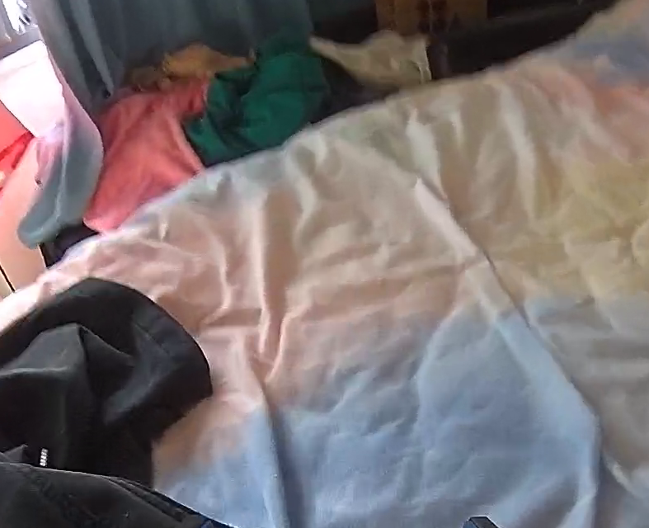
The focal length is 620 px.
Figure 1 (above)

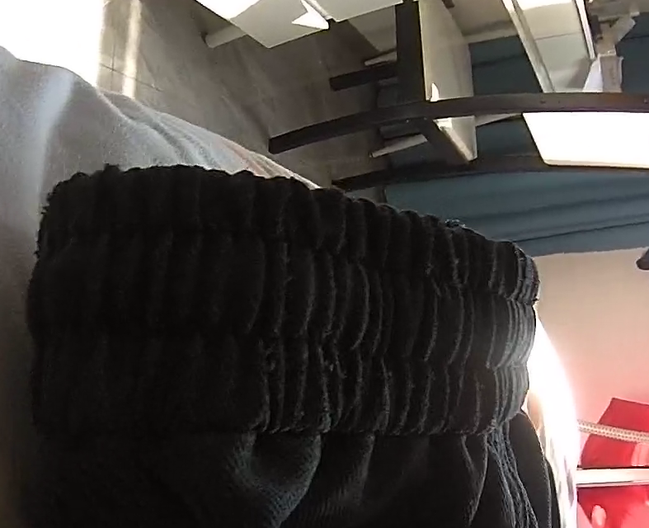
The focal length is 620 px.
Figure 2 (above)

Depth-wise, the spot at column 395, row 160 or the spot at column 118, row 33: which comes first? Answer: The spot at column 118, row 33
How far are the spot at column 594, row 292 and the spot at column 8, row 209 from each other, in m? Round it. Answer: About 1.9 meters
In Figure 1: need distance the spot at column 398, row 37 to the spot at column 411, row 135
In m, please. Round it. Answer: About 1.1 meters
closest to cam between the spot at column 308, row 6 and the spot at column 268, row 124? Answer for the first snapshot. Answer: The spot at column 268, row 124
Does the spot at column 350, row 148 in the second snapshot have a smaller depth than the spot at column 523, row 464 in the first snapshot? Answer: No
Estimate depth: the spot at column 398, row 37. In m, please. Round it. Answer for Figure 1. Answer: About 1.6 meters
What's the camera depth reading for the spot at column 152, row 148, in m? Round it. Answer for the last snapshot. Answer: About 0.2 meters
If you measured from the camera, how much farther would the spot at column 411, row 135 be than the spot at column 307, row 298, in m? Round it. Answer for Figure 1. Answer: About 0.2 meters
